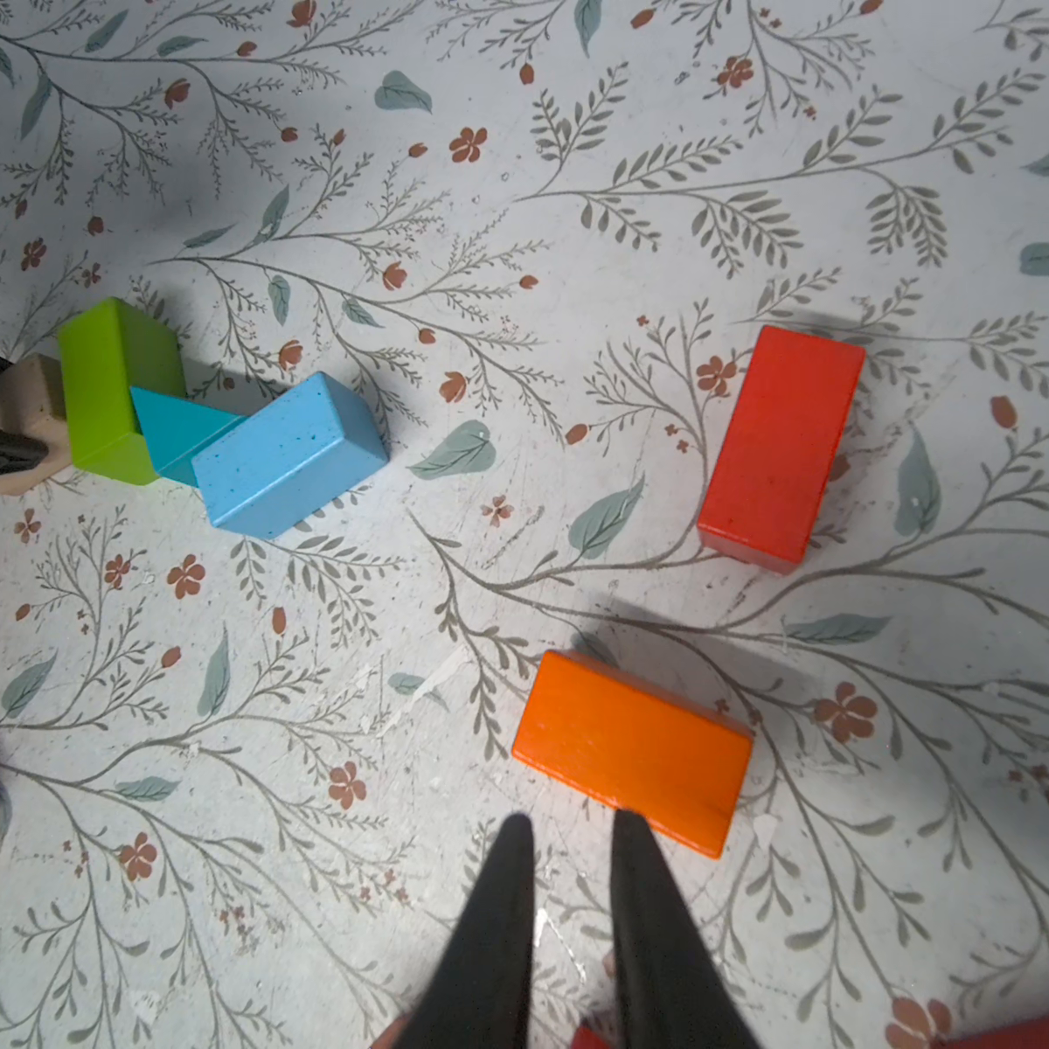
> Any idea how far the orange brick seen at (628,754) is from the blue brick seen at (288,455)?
5.7 inches.
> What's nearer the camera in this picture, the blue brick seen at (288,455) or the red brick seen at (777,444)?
The red brick.
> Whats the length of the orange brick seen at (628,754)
2.3 inches.
